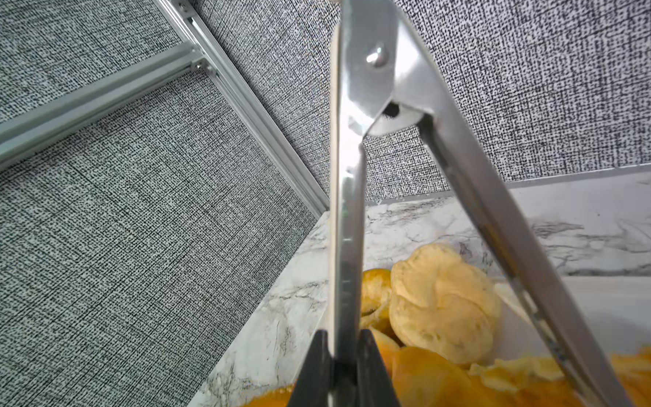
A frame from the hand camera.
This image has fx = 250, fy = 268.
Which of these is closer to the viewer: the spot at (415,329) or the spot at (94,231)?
spot at (415,329)
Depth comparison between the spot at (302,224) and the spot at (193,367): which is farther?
spot at (302,224)
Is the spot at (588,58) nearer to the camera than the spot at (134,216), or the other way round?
spot at (588,58)
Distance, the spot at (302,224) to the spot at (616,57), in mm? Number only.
542
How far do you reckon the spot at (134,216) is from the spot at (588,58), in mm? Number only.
614
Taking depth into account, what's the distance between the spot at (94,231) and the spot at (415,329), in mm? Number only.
459
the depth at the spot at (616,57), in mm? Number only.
214
